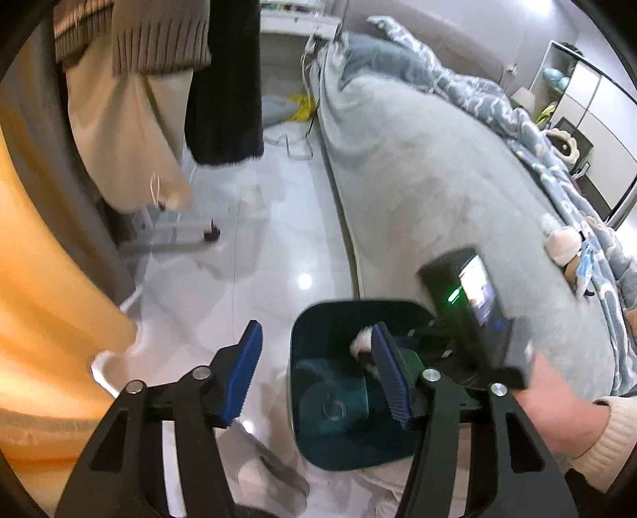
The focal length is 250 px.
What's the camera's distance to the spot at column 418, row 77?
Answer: 73.4 centimetres
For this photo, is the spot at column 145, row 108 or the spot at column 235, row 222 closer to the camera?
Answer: The spot at column 145, row 108
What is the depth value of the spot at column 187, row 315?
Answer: 53.4 centimetres
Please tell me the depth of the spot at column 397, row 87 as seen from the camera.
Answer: 60.8 centimetres
